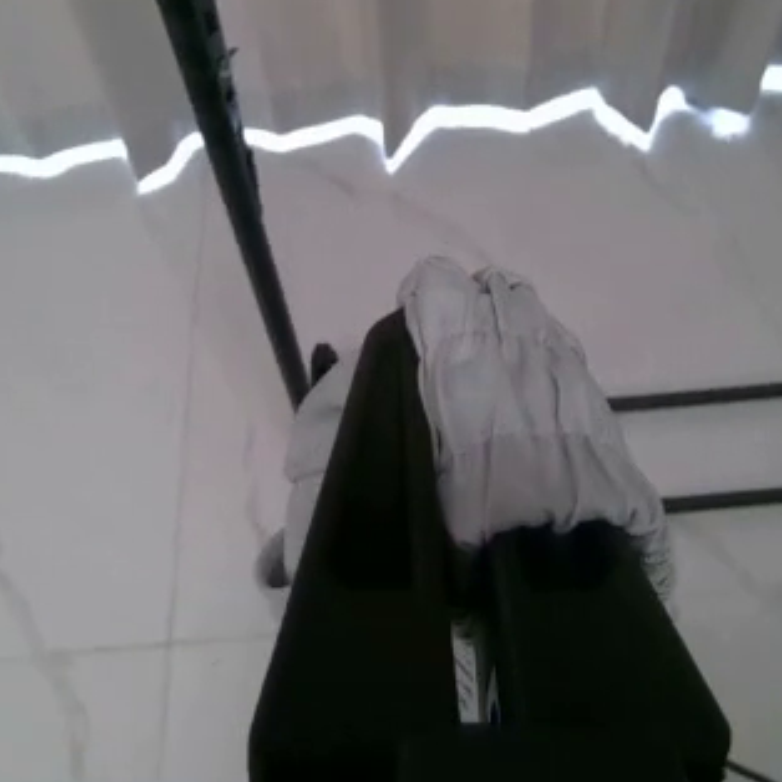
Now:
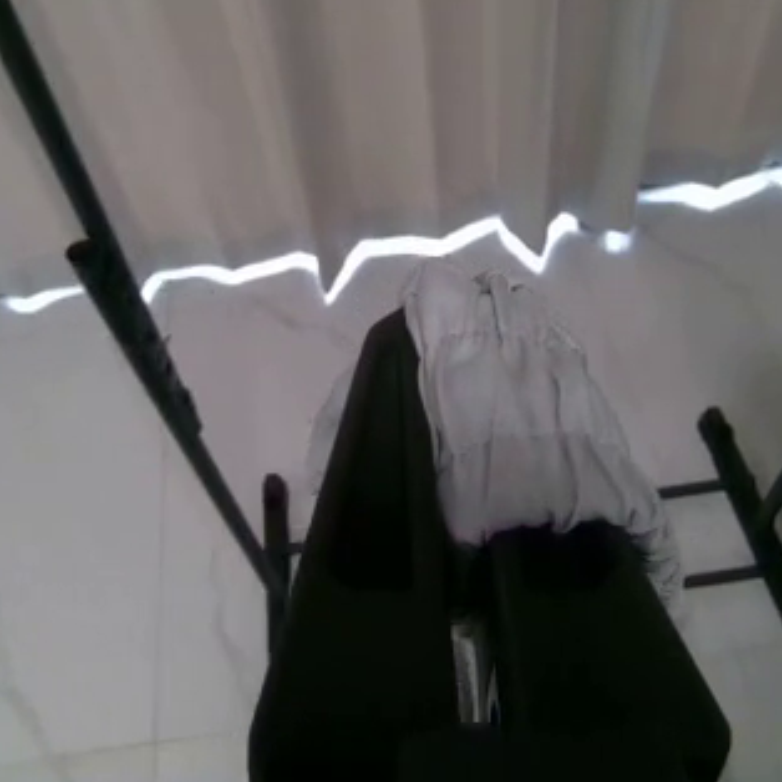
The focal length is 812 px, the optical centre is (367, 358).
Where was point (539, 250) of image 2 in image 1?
[645, 125]
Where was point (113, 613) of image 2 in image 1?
[126, 495]
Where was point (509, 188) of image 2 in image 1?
[614, 52]
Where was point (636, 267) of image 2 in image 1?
[758, 149]
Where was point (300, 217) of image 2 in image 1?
[367, 71]
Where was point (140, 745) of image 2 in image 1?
[152, 648]
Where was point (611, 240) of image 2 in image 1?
[728, 121]
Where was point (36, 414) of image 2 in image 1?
[47, 275]
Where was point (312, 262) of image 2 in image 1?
[375, 127]
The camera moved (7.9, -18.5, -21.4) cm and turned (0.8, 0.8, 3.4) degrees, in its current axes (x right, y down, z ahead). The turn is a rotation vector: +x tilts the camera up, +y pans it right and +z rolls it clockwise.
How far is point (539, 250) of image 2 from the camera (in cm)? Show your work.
Match in image 1: (645, 125)
Lens distortion: small
Corrected for the turn = (645, 125) rotated by (-0.8, -0.8, -3.4) degrees = (617, 123)
Shift in y = 123 - 250 = -127 px
Pixels from centre = 123 - 358 = -235 px
Depth = (focal length * move down - pixels from centre * move ahead) / shift = (812 * (-18.5) - (-235) * (-21.4)) / (-127) = (-15022 - 5029) / (-127) = -20051 / (-127) = 157.9 cm
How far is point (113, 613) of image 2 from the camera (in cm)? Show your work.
Match in image 1: (126, 495)
Lens distortion: small
Corrected for the turn = (126, 495) rotated by (-0.8, -0.8, -3.4) degrees = (122, 522)
Shift in y = 522 - 613 = -91 px
Pixels from centre = 522 - 358 = 164 px
Depth = (focal length * move down - pixels from centre * move ahead) / shift = (812 * (-18.5) - 164 * (-21.4)) / (-91) = (-15022 - (-3509.6)) / (-91) = -11512.4 / (-91) = 126.5 cm
